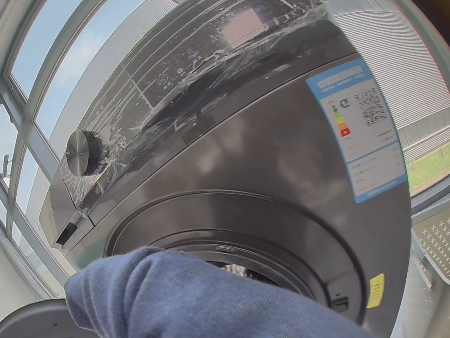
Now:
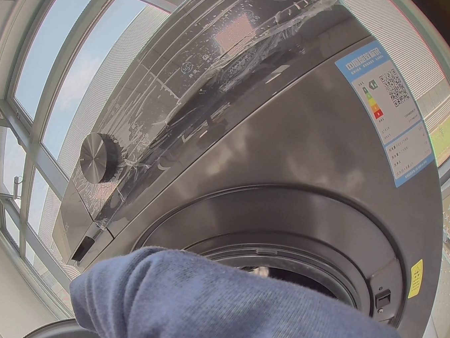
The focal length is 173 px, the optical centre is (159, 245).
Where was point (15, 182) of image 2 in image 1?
[5, 161]
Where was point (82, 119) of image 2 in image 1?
[76, 101]
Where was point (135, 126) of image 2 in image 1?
[115, 128]
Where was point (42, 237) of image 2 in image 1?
[29, 217]
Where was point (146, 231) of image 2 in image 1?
[122, 222]
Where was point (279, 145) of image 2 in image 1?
[242, 156]
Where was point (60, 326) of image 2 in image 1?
[42, 305]
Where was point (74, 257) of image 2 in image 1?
[59, 241]
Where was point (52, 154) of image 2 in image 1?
[44, 134]
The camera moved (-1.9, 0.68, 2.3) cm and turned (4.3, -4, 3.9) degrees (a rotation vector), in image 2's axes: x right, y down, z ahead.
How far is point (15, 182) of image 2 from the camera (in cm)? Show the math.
Same point in image 1: (5, 161)
Lens distortion: too large to triangulate
Depth by eye ~ 164.8 cm
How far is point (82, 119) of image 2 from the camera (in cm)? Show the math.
Same point in image 1: (76, 101)
Lens distortion: too large to triangulate
Depth by eye ~ 101.8 cm
